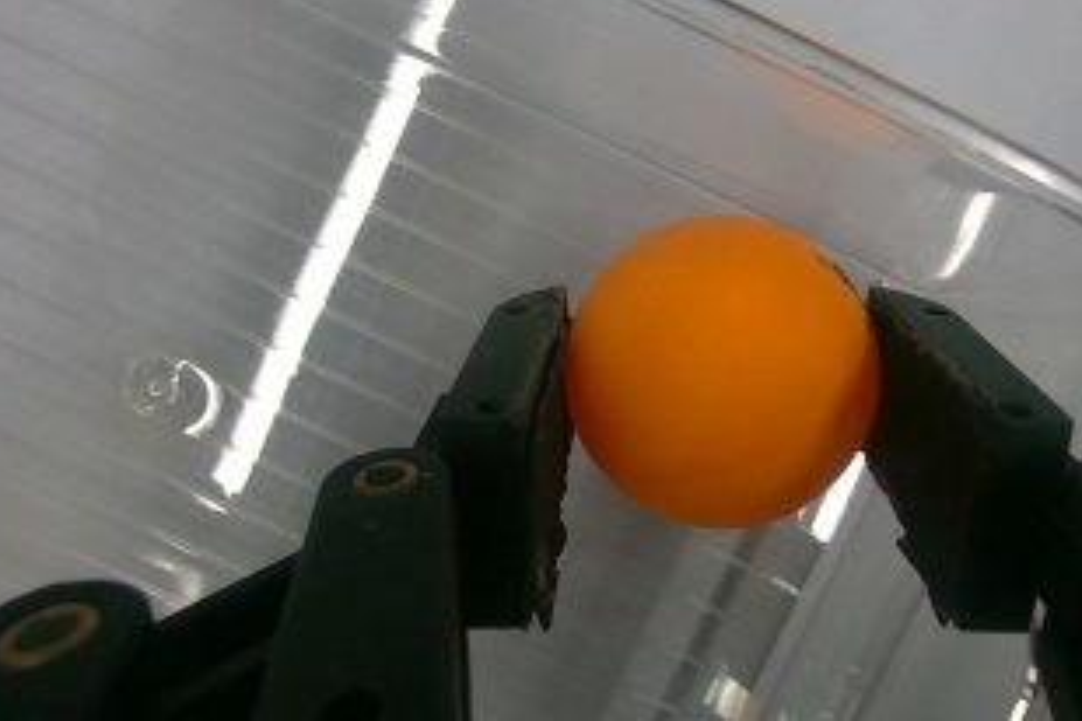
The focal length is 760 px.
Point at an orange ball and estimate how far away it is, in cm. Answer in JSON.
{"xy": [719, 376], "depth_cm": 7.5}
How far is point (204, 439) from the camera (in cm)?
14.9
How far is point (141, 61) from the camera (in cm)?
14.4
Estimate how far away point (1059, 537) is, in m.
0.069
